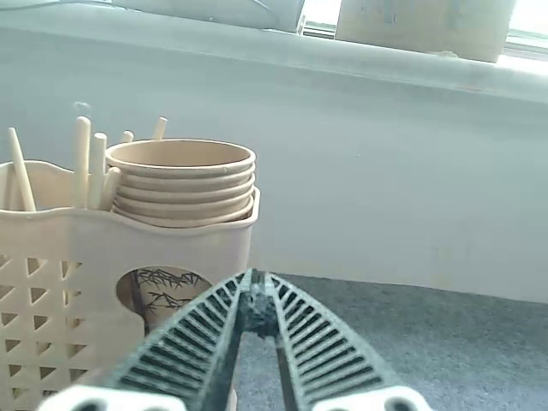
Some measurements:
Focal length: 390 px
The camera is separated from pixel (512, 378) by 0.34 meters.
Straight-line distance, pixel (439, 336) to pixel (512, 378): 0.07 meters.
The camera sees pixel (518, 95) at a depth of 0.40 meters.
From pixel (442, 65) to pixel (44, 172) it is 0.36 meters.
The range from the camera to pixel (439, 336) is 0.39 meters.
In camera coordinates, pixel (442, 65) has a depth of 0.39 meters.
Pixel (295, 177) sits 0.45 meters from the camera.
Along the viewing axis, pixel (279, 55) lies beyond pixel (44, 172) by 0.17 meters.
